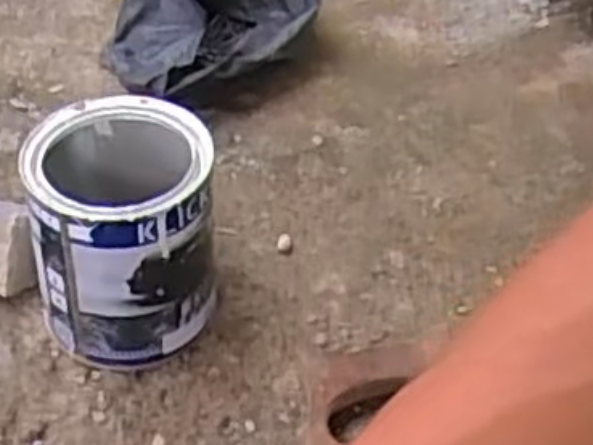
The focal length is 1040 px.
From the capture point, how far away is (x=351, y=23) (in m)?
0.930

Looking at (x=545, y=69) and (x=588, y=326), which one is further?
(x=545, y=69)

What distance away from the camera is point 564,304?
1.162ft

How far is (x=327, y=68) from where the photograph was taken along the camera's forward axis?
34.36 inches

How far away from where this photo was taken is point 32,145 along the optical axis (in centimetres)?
59.4

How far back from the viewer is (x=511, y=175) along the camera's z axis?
79.6cm

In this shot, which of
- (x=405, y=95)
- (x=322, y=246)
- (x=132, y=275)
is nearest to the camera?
(x=132, y=275)

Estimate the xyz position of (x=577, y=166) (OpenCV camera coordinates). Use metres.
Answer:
(0.214, -0.044, 0.810)

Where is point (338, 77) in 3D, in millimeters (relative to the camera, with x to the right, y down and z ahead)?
(35, -121, 866)

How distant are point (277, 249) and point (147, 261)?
0.520ft

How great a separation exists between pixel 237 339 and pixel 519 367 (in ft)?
1.056

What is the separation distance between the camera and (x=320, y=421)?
0.595 m

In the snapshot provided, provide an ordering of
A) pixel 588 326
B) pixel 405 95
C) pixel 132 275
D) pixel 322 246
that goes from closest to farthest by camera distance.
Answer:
pixel 588 326 < pixel 132 275 < pixel 322 246 < pixel 405 95

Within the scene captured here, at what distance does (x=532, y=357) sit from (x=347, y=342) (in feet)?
1.017

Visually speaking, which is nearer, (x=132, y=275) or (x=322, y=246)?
(x=132, y=275)

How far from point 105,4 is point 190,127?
35.4 centimetres

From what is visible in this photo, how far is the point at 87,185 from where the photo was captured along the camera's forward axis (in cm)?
66.0

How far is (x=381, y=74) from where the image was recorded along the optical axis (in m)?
0.880

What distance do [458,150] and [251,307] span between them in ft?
0.754

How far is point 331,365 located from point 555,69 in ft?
1.337

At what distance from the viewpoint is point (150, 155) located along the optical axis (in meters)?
0.652

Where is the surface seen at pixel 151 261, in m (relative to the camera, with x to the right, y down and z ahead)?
(-0.081, 0.021, 0.580)

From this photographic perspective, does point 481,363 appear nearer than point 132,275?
Yes
